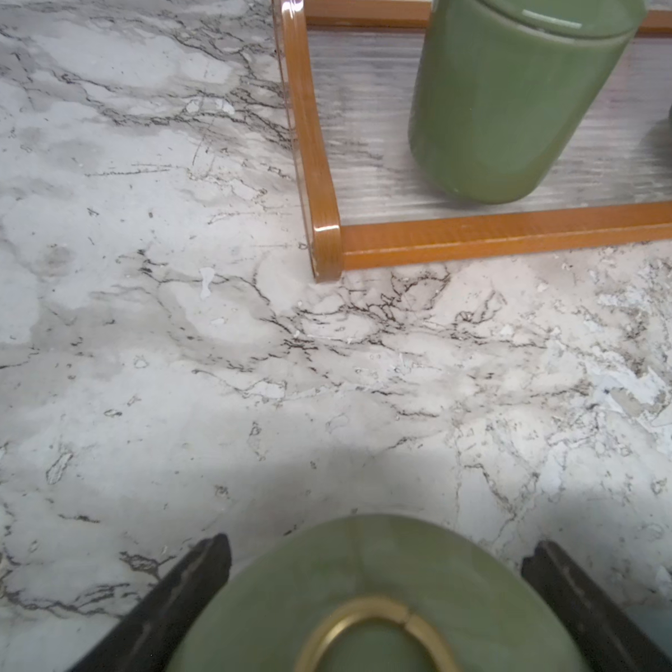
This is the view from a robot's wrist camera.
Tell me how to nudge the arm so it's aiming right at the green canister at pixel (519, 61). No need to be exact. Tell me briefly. Move 5 cm right and 11 cm up to align with the green canister at pixel (519, 61).
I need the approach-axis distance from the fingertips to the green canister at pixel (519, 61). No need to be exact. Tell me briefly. The green canister at pixel (519, 61): 9 cm.
